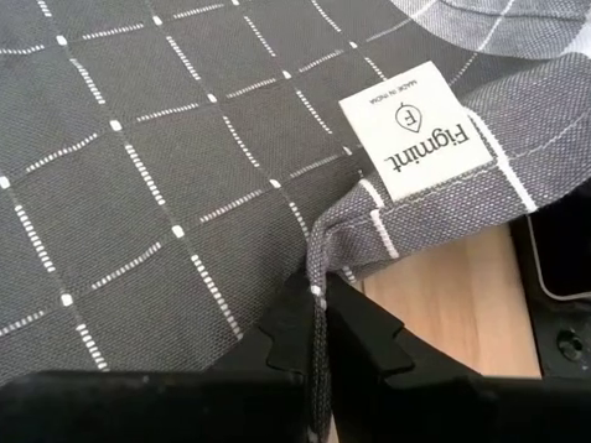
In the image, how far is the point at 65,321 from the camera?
108mm

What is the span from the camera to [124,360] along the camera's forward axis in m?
0.108

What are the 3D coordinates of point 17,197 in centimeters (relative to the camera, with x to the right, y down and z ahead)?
(-8.5, -0.7, 11.6)

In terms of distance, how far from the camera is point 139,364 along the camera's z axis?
109 millimetres

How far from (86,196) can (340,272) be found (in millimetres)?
83

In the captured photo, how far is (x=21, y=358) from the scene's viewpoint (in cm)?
10.2

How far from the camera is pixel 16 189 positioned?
11.7 cm

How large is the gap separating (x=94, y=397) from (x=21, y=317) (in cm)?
9.4

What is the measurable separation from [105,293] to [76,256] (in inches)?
0.58

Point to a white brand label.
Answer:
(414, 128)

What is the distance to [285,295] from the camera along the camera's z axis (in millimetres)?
91

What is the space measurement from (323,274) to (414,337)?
3.7 centimetres

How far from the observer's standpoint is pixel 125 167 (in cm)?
12.7

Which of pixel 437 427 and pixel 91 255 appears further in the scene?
pixel 91 255

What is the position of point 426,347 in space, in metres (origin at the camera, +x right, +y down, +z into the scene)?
(0.021, 0.021, 0.067)

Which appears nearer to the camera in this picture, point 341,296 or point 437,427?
point 437,427

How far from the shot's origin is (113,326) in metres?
0.110

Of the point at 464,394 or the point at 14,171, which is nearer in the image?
the point at 464,394
